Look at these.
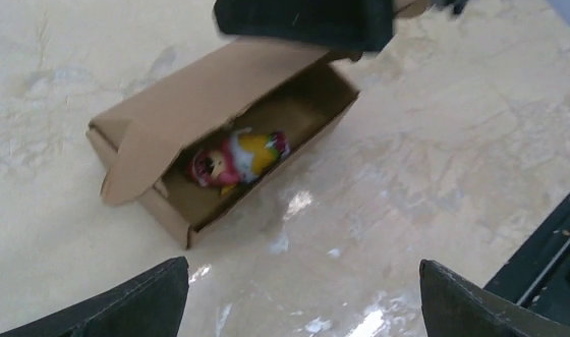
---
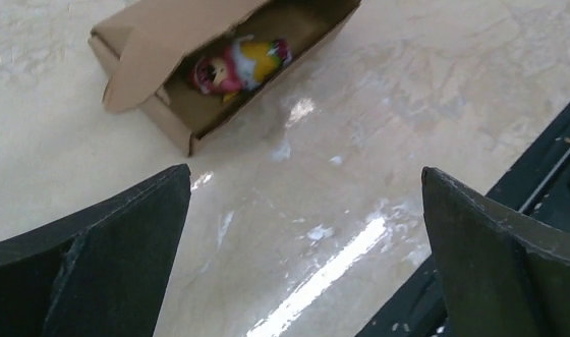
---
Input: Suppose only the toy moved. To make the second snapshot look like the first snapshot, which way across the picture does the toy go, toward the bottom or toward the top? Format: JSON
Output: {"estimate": "toward the bottom"}
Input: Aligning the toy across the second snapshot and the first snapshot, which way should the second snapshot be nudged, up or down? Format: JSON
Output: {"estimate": "down"}
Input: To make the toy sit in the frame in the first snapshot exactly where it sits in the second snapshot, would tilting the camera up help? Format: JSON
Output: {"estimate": "no"}
